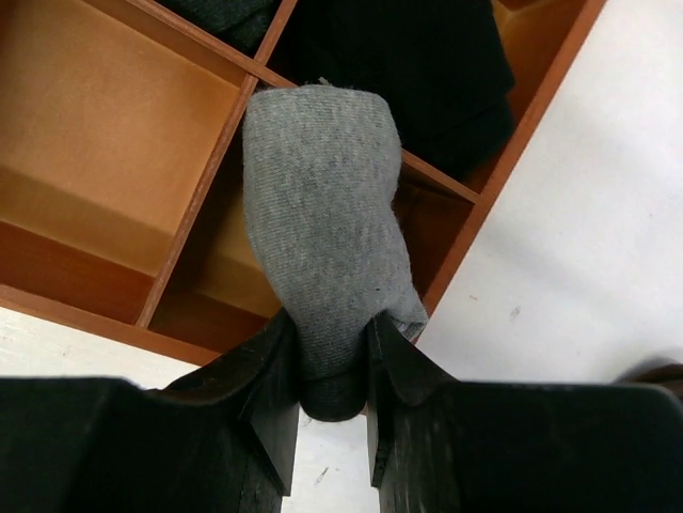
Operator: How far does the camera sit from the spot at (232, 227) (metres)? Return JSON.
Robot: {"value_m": 0.168}
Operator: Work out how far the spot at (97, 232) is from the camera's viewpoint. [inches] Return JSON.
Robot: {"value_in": 6.1}
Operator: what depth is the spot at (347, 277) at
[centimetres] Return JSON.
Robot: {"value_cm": 11.9}
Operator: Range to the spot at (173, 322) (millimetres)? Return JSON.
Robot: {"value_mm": 139}
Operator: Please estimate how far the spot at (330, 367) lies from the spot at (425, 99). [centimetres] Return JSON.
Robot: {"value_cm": 8.6}
